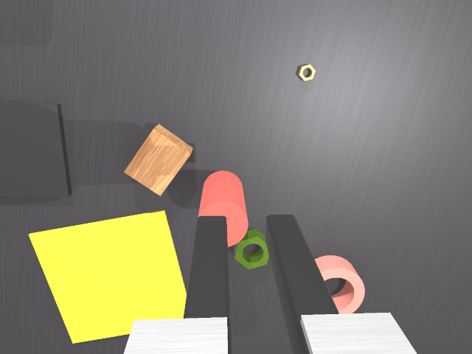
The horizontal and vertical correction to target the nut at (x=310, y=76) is 5.1 cm right and 5.4 cm up.
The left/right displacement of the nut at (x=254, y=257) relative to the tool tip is 1.5 cm right.
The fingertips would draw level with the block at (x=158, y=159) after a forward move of 9.9 cm.
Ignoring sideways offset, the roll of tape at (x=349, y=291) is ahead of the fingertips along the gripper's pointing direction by 10.3 cm.
